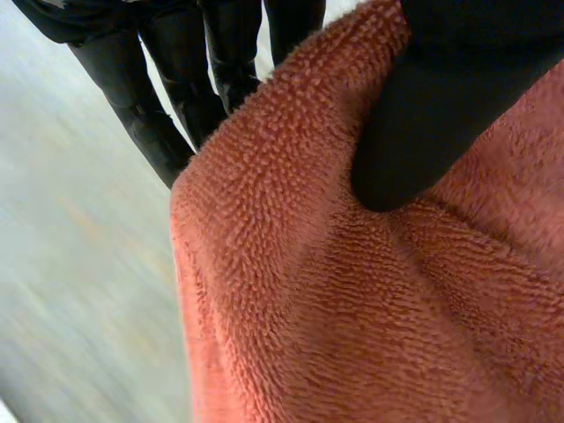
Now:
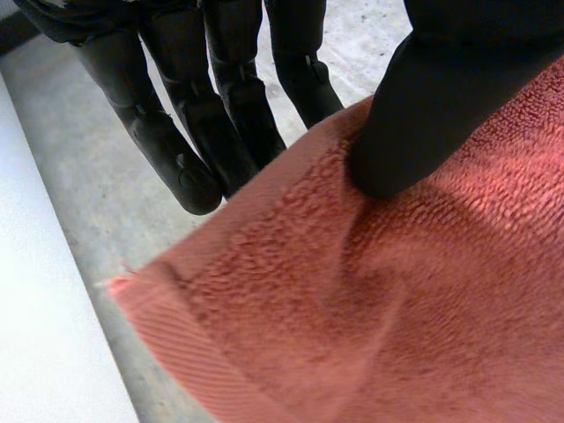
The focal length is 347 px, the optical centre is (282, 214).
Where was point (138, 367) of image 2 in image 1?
out of view
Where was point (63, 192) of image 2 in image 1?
out of view
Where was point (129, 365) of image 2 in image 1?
out of view
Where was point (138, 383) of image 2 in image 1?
out of view
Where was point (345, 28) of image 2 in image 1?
out of view
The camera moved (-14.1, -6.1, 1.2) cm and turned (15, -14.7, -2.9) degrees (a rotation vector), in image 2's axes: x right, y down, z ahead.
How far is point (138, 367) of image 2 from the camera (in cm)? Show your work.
In image 1: out of view, so can't triangulate
Estimated depth: about 54.5 cm
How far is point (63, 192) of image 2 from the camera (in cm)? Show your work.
In image 1: out of view, so can't triangulate
Estimated depth: about 68.2 cm
